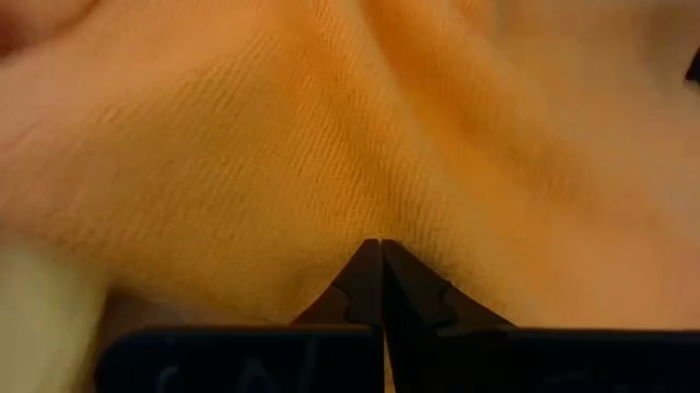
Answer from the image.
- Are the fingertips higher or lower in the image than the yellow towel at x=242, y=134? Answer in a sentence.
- In the image, the fingertips appear lower than the yellow towel at x=242, y=134.
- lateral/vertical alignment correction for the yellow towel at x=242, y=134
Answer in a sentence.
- The planar move that aligns the end effector with the yellow towel at x=242, y=134 is 4.3 centimeters left and 3.8 centimeters up.
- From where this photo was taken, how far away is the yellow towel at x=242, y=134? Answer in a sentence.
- The depth at the yellow towel at x=242, y=134 is 10.5 centimeters.
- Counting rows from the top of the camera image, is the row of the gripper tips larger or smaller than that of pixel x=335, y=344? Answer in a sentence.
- The row number is smaller for the gripper tips.
